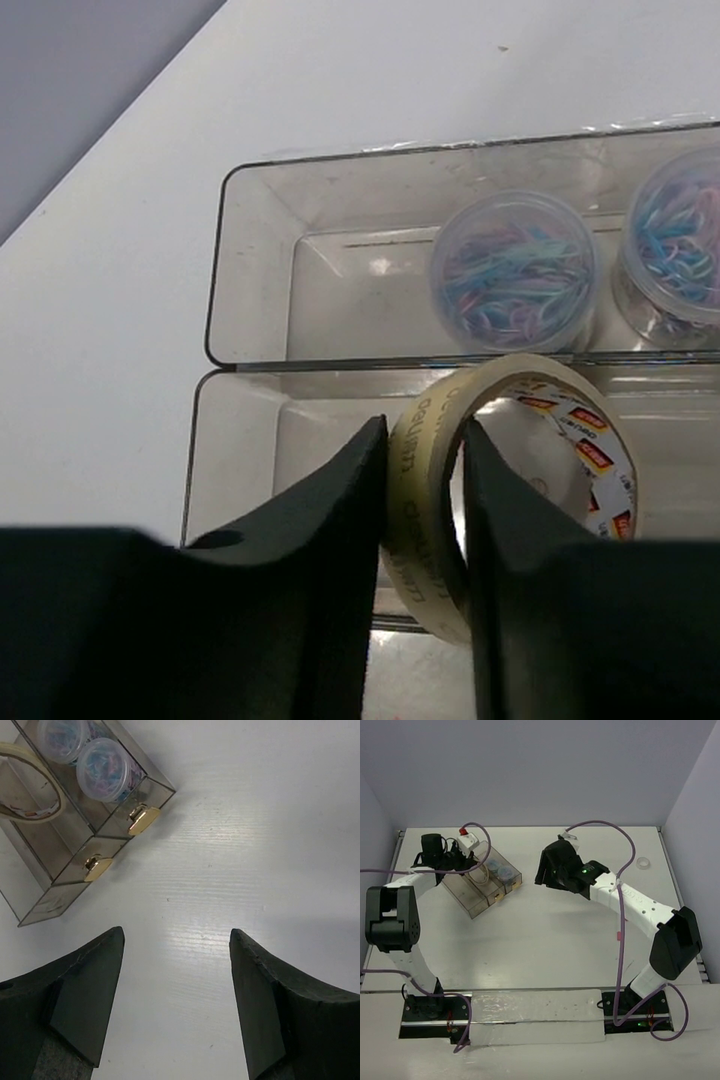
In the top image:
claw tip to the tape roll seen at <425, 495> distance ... 3.0cm
